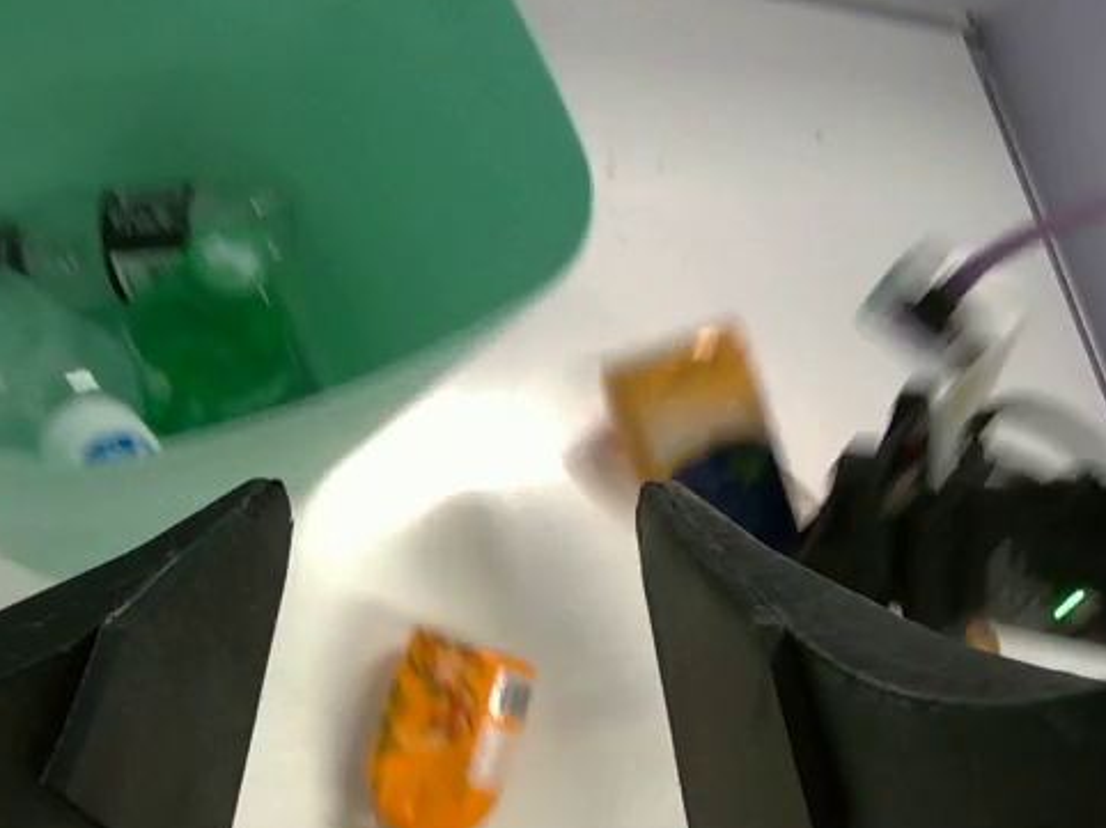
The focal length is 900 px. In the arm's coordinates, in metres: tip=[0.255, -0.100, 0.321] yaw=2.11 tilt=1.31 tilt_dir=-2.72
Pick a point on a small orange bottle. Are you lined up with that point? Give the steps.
Small orange bottle: pixel (455, 712)
Going straight down, the gripper lands at: (225, 673)
Error right in the picture: about 0.094 m
Error up in the picture: about -0.019 m
Picture right, in the arm's axes = (cos(yaw), sin(yaw)) = (cos(2.11), sin(2.11)) = (-0.513, 0.858)
Picture up, in the arm's axes = (-sin(yaw), cos(yaw)) = (-0.858, -0.513)
Move = error right * picture right + error up * picture up = 0.094 * (-0.513, 0.858) + (-0.019) * (-0.858, -0.513) = (-0.032, 0.090) m
Target = tip + move = (0.255, -0.100) + (-0.032, 0.090) = (0.223, -0.010) m
Length of the move = sqrt((-0.032)^2 + 0.090^2) = 0.096 m
Lined up (within 0.02 m)? 0.096 >= 0.02, so no
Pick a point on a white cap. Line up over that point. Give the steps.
White cap: pixel (92, 430)
Going straight down, the gripper lands at: (225, 673)
Error right in the picture: about -0.064 m
Error up in the picture: about 0.047 m
Picture right, in the arm's axes = (cos(yaw), sin(yaw)) = (cos(2.11), sin(2.11)) = (-0.513, 0.858)
Picture up, in the arm's axes = (-sin(yaw), cos(yaw)) = (-0.858, -0.513)
Move = error right * picture right + error up * picture up = -0.064 * (-0.513, 0.858) + 0.047 * (-0.858, -0.513) = (-0.007, -0.079) m
Target = tip + move = (0.255, -0.100) + (-0.007, -0.079) = (0.248, -0.179) m
Length of the move = sqrt((-0.007)^2 + (-0.079)^2) = 0.079 m
Lined up before moving (within 0.02 m)? 0.079 >= 0.02, so no
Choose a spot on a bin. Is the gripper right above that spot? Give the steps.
Bin: pixel (8, 19)
Going straight down, the gripper lands at: (225, 673)
Error right in the picture: about -0.118 m
Error up in the picture: about 0.213 m
Picture right, in the arm's axes = (cos(yaw), sin(yaw)) = (cos(2.11), sin(2.11)) = (-0.513, 0.858)
Picture up, in the arm's axes = (-sin(yaw), cos(yaw)) = (-0.858, -0.513)
Move = error right * picture right + error up * picture up = -0.118 * (-0.513, 0.858) + 0.213 * (-0.858, -0.513) = (-0.122, -0.211) m
Target = tip + move = (0.255, -0.100) + (-0.122, -0.211) = (0.133, -0.311) m
Length of the move = sqrt((-0.122)^2 + (-0.211)^2) = 0.244 m
Lined up (within 0.02 m)? 0.244 >= 0.02, so no
